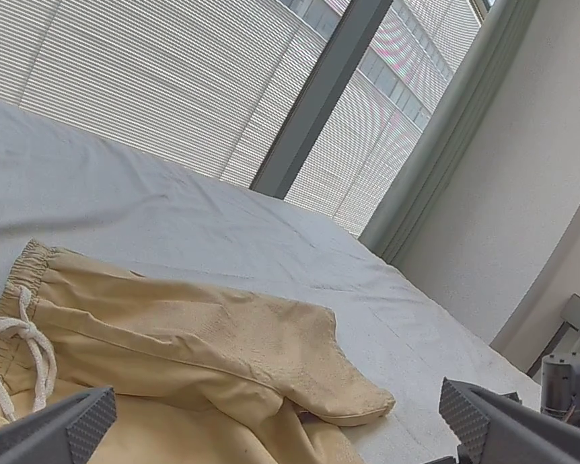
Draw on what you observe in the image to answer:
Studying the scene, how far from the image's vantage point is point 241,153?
1385mm

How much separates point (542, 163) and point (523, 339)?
1.259m

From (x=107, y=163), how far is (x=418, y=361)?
79.4 centimetres

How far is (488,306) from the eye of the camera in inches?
74.42

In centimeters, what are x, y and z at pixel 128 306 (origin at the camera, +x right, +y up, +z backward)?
(-13.7, -6.5, -27.7)

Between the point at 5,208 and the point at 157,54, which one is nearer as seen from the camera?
the point at 5,208

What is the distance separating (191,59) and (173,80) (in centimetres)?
9.4

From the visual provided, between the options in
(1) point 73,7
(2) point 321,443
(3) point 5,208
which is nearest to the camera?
(2) point 321,443

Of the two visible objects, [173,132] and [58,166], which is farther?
[173,132]

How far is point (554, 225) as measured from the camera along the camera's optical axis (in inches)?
68.11

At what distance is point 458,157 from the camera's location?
79.03 inches

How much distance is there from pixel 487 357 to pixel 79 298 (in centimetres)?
105.8

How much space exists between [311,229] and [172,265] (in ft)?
2.498

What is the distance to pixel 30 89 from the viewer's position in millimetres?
800

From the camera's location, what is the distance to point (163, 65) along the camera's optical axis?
102.3 centimetres

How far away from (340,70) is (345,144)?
1.312ft

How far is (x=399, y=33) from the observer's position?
1.528m

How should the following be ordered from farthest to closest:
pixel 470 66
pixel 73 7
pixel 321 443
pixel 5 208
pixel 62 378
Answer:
1. pixel 470 66
2. pixel 73 7
3. pixel 5 208
4. pixel 321 443
5. pixel 62 378

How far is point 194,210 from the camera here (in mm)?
761

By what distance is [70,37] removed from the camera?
2.643ft

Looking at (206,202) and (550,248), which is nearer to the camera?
(206,202)

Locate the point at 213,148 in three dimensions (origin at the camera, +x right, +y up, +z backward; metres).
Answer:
(-0.291, 0.320, -1.290)

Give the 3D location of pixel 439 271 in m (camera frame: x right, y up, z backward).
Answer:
(0.926, -0.247, -2.070)
